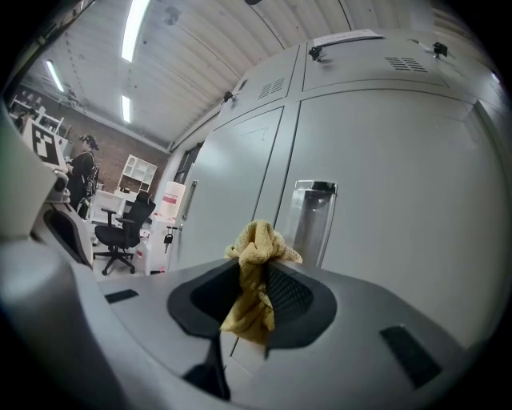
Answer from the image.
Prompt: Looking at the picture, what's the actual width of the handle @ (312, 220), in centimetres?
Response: Just about 4.2cm.

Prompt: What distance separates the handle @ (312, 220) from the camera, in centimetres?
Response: The depth is 10.8cm.

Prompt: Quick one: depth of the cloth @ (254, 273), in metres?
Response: Around 0.104m.

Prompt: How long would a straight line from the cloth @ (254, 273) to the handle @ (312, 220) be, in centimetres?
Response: Close to 7.4cm.

